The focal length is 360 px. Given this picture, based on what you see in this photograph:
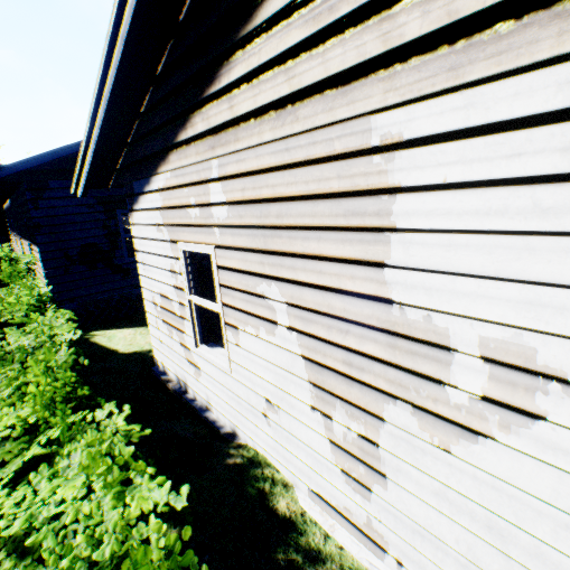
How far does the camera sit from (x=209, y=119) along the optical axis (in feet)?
11.7

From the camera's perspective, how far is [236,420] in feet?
15.3

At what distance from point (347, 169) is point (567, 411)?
5.80 ft

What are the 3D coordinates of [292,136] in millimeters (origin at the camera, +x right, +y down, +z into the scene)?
(61, -1148, 2683)

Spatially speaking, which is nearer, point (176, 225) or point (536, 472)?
point (536, 472)

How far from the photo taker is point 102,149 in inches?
220

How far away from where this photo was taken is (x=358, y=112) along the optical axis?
2.17m

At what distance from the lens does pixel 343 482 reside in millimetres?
3197

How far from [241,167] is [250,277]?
1074mm

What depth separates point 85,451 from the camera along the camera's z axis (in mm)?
2244

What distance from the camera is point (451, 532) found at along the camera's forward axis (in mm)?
2396

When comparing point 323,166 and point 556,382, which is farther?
point 323,166

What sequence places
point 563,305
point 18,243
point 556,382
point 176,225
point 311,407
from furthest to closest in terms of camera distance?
point 18,243 → point 176,225 → point 311,407 → point 556,382 → point 563,305

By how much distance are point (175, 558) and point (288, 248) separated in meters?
2.13

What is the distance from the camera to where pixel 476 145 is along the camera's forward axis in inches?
66.8

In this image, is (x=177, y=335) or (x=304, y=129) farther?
(x=177, y=335)

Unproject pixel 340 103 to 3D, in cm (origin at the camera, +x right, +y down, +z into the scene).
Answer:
(37, -119, 226)

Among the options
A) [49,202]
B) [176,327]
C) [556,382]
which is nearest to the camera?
[556,382]

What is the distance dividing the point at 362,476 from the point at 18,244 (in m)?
21.8

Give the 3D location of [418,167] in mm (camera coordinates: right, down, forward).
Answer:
(749, -665, 1960)

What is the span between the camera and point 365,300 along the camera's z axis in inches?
98.5

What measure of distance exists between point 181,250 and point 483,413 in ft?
13.0

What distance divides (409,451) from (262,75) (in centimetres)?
303
